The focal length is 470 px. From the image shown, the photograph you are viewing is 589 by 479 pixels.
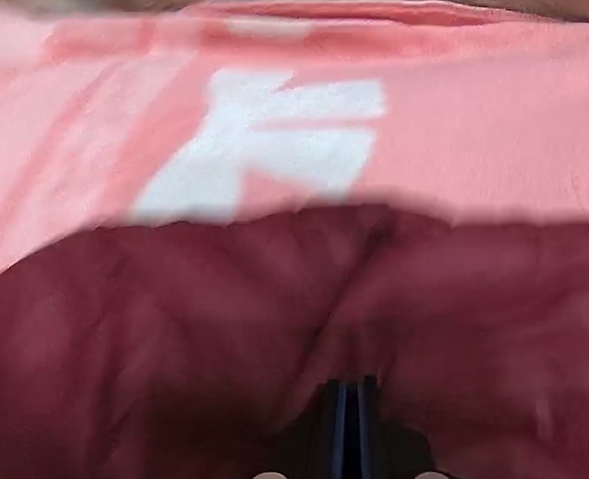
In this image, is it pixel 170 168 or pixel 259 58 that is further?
pixel 259 58

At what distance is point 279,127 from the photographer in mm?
195

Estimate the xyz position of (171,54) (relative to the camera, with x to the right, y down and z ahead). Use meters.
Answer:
(-0.067, -0.098, 0.232)

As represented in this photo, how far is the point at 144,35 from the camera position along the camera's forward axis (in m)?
0.240

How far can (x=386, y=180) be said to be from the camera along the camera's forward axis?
170mm

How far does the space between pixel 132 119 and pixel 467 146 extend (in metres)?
0.147

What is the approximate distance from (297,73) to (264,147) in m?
0.050

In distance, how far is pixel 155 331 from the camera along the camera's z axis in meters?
0.136

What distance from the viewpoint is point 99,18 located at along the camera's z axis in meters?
0.254

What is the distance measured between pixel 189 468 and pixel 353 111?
0.492 feet

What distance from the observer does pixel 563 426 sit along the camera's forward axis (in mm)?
105

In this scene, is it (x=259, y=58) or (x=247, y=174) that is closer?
(x=247, y=174)

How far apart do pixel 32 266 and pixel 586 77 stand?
0.250 m

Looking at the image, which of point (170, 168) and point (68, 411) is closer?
point (68, 411)

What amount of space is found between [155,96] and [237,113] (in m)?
0.044

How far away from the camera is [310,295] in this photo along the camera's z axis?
5.25 inches

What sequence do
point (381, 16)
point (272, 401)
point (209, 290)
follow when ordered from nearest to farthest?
point (272, 401) → point (209, 290) → point (381, 16)

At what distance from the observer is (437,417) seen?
0.110 meters

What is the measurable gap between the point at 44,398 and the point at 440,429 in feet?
0.384

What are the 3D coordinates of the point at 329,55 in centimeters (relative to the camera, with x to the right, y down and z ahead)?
(1.6, -9.1, 22.1)

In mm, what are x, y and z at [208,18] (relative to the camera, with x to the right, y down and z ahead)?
(-52, -127, 248)

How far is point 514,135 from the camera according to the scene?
0.555 ft

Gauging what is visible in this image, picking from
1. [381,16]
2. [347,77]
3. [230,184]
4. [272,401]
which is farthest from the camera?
[381,16]
